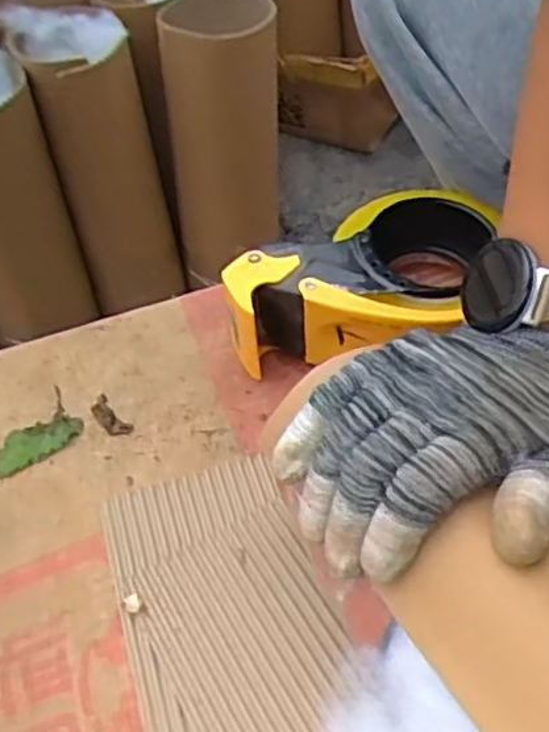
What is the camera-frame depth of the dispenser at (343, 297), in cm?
46.0
